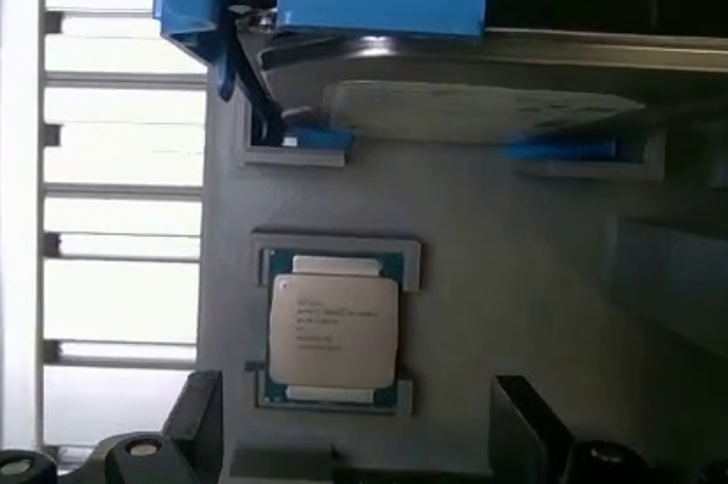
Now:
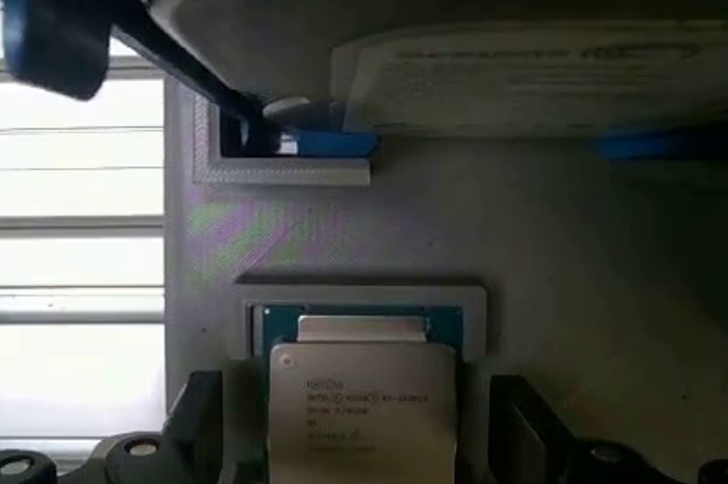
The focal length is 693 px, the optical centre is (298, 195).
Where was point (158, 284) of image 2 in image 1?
[196, 235]
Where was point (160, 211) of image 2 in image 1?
[200, 183]
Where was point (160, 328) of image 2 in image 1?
[196, 266]
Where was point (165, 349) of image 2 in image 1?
[199, 280]
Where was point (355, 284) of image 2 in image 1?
[332, 237]
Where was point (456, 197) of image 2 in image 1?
[404, 180]
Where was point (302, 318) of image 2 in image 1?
[296, 257]
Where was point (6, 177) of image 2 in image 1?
[90, 156]
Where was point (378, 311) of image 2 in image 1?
[347, 254]
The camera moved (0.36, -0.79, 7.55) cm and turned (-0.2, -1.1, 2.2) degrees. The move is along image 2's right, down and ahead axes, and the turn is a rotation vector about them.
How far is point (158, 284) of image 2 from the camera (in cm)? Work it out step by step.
Same point in image 1: (196, 235)
Lens distortion: small
Without the rotation = (196, 235) rotated by (0.2, 1.1, -2.2) degrees = (211, 236)
Shift in x = 211 - 158 = 53 px
Pixels from centre = 211 - 298 = -87 px
Depth = (focal length * move right - pixels from centre * move ahead) / shift = (693 * 0.36 - (-87) * 7.55) / 53 = (249.48 - (-656.85)) / 53 = 906.33 / 53 = 17.1 cm
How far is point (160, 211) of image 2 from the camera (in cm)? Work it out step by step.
Same point in image 1: (200, 183)
Lens distortion: small
Without the rotation = (200, 183) rotated by (0.2, 1.1, -2.2) degrees = (213, 184)
Shift in x = 213 - 160 = 53 px
Pixels from centre = 213 - 298 = -85 px
Depth = (focal length * move right - pixels from centre * move ahead) / shift = (693 * 0.36 - (-85) * 7.55) / 53 = (249.48 - (-641.75)) / 53 = 891.23 / 53 = 16.8 cm
